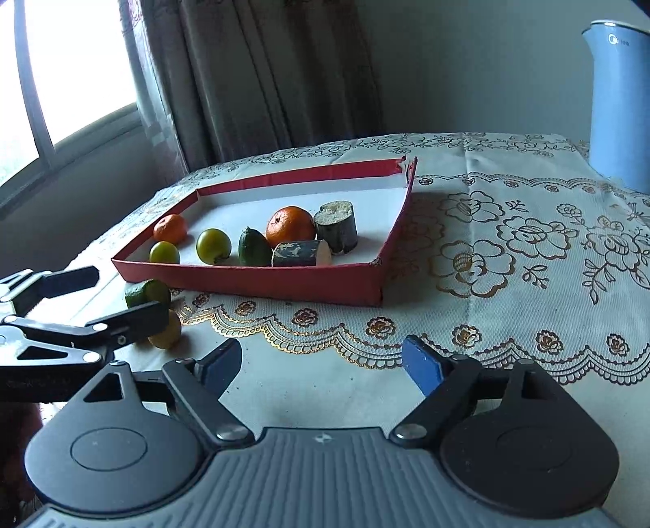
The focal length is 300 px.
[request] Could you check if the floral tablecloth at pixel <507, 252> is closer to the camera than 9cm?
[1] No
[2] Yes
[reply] [1] No
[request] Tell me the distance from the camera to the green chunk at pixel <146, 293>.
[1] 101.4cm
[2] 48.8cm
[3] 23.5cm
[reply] [3] 23.5cm
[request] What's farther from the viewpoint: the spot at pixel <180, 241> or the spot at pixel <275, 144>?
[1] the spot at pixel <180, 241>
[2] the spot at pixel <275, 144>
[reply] [2] the spot at pixel <275, 144>
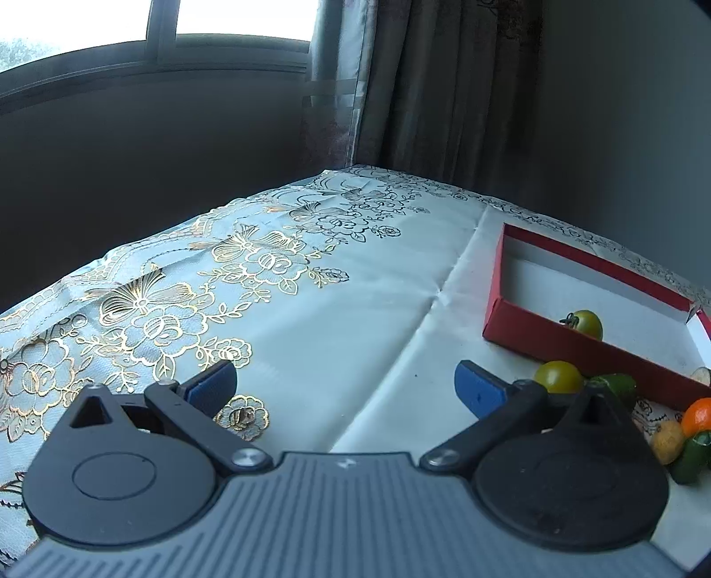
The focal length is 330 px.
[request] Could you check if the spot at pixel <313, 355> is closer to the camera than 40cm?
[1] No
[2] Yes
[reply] [2] Yes
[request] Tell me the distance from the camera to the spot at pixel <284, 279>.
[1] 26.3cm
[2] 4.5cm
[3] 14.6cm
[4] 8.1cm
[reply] [1] 26.3cm
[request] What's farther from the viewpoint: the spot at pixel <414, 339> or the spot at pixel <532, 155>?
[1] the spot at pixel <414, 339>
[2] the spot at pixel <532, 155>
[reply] [2] the spot at pixel <532, 155>
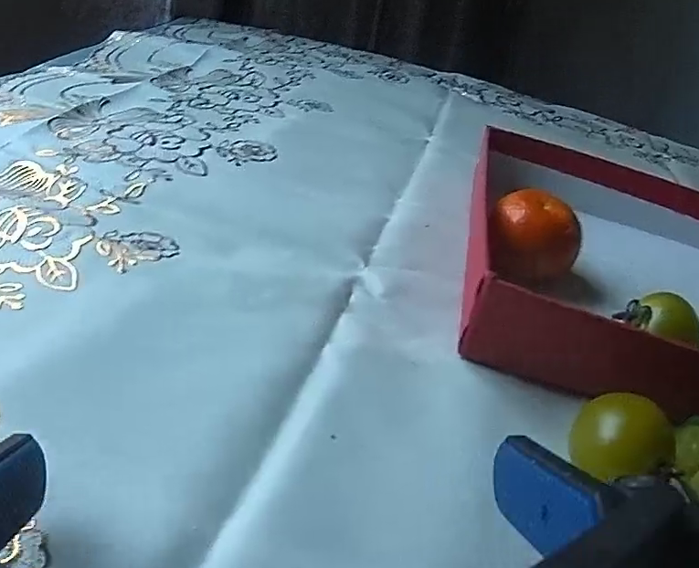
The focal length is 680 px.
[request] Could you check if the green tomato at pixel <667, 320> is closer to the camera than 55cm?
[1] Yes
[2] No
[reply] [1] Yes
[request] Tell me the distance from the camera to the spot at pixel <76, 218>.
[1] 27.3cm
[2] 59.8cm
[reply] [1] 27.3cm
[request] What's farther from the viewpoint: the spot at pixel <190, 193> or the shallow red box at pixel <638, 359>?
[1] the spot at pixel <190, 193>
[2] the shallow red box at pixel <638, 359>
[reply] [1] the spot at pixel <190, 193>
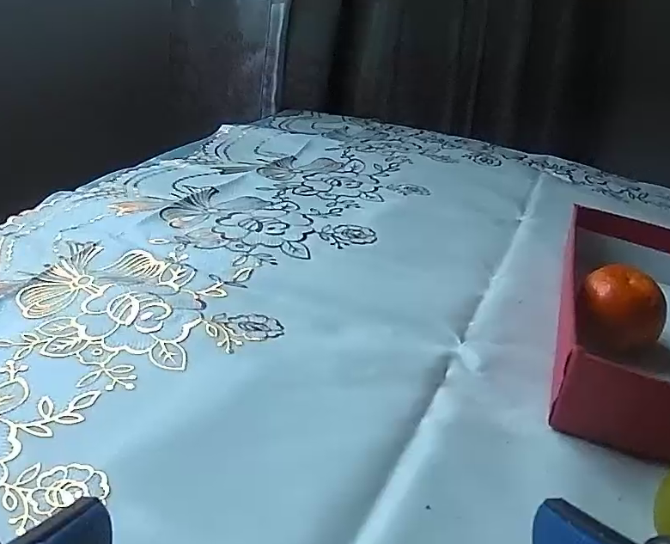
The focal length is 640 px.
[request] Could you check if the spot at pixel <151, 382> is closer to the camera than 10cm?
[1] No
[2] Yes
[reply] [1] No
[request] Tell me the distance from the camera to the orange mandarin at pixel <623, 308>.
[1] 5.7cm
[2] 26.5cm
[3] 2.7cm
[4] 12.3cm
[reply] [2] 26.5cm
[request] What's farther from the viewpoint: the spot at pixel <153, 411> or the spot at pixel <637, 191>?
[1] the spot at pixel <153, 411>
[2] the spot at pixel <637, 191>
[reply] [2] the spot at pixel <637, 191>
